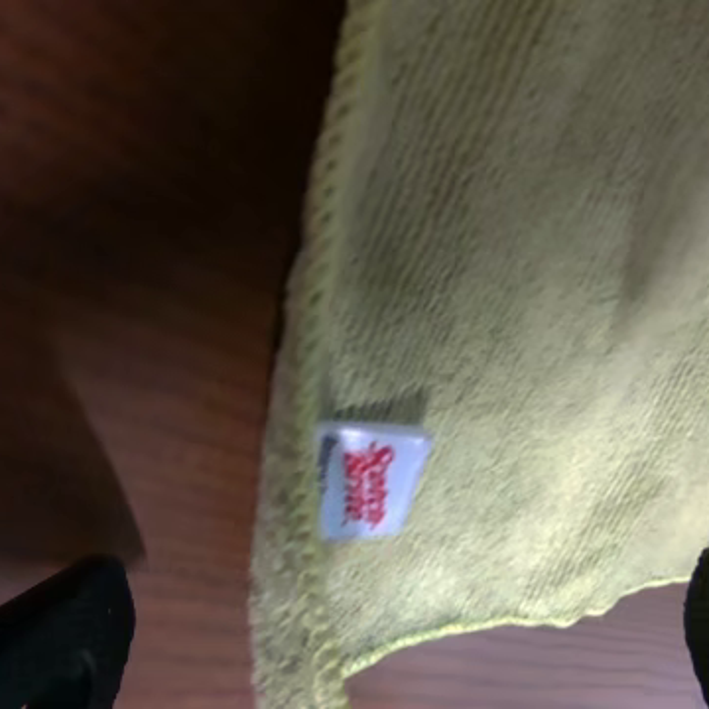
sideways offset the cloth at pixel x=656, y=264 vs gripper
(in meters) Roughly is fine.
right by 0.05

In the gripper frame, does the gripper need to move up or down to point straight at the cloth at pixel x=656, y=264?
up

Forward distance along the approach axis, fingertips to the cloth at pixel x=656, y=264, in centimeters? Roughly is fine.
6

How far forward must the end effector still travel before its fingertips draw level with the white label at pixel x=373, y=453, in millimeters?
17

